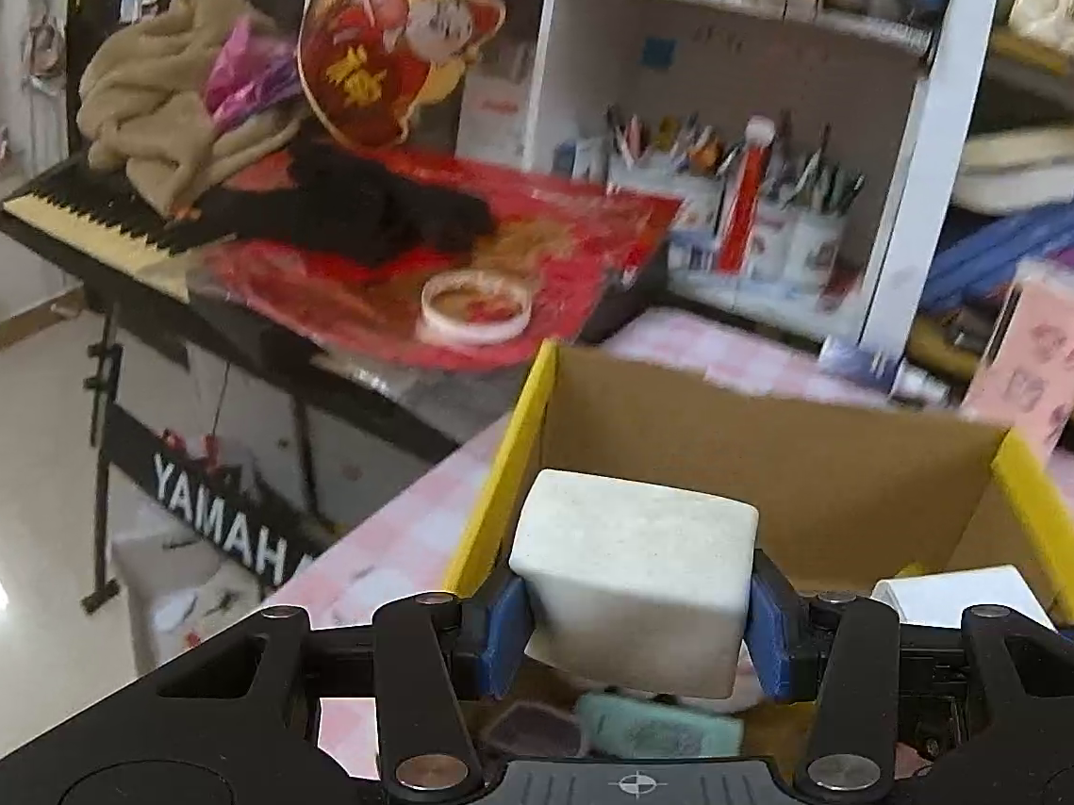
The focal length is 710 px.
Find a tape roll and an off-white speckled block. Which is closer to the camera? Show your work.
Tape roll: at (476, 307), depth ≈ 51.1 cm
Off-white speckled block: at (635, 576), depth ≈ 12.3 cm
Comparison: 12.3 < 51.1
Answer: off-white speckled block
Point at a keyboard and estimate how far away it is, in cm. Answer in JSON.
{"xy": [102, 218], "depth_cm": 64.1}
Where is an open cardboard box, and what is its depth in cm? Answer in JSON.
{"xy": [771, 463], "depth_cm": 33.4}
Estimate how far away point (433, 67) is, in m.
0.665
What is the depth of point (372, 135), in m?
0.709
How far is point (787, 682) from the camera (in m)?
0.097
